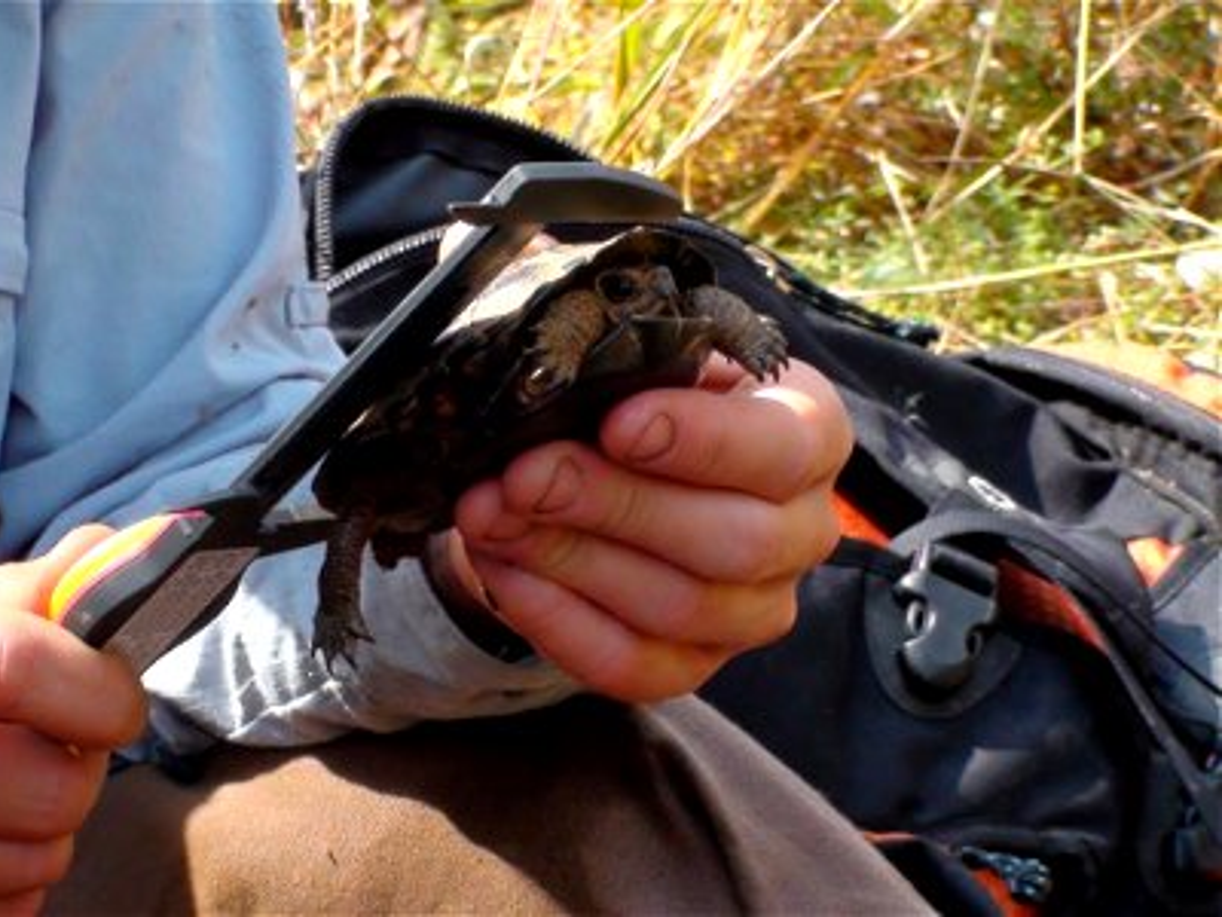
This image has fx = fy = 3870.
Measure how far the plastic buckle located at 945,615 and the surface at 707,417 are from each other. Measure in cm. Roughly is fine. -> Just about 30 centimeters.
What distance is the plastic buckle located at 945,615 from the camera at (cm)? Roughly is fine. -> I'd estimate 107 centimeters.
how far away is the surface at 212,294 from the camera in this shot
Measure in cm. Roughly is fine. -> Looks like 99 centimeters.
What is the depth value of the surface at 817,310 (cm)? Roughly is fine. -> Looks like 122 centimeters.
what's the real distance the surface at 817,310 to the surface at 1134,255
Measure in cm. Roughly is fine. -> Close to 35 centimeters.
Estimate the distance from the camera to the surface at 1134,255. Measure in cm. Roughly is fine. -> 153 centimeters, roughly.
